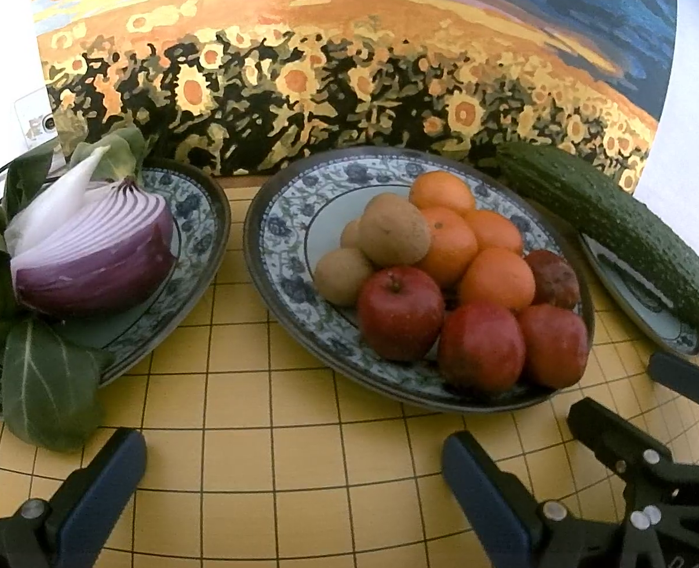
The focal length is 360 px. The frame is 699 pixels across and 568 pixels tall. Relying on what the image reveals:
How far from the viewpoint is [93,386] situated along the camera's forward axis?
0.086 meters

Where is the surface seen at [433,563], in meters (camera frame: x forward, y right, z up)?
(0.086, 0.032, -0.086)

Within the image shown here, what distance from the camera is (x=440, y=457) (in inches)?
4.38

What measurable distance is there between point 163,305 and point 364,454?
0.096 meters

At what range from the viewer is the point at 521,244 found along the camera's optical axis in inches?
6.00

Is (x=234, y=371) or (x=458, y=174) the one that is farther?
(x=458, y=174)

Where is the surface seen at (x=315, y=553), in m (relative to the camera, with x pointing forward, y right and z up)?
(0.084, -0.007, -0.080)

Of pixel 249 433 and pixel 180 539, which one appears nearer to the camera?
pixel 180 539

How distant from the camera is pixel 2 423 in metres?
0.085

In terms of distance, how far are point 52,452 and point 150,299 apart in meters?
0.076

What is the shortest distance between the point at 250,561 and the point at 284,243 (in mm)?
131

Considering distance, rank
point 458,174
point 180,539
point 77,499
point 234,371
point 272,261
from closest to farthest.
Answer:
1. point 77,499
2. point 180,539
3. point 234,371
4. point 272,261
5. point 458,174

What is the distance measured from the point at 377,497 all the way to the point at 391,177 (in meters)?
0.181

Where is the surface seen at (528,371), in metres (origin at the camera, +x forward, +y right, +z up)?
(0.111, 0.064, -0.028)

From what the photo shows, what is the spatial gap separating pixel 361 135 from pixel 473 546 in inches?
8.89

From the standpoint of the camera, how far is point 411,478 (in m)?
0.106

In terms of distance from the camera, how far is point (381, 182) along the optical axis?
8.45 inches

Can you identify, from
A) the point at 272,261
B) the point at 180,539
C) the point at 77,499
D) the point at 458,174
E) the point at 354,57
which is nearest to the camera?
the point at 77,499

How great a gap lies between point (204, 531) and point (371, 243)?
0.366 feet

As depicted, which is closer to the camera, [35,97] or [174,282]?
[174,282]

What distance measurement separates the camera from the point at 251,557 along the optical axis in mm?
80

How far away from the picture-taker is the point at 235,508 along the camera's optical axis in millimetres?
90

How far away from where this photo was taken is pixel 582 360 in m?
0.104
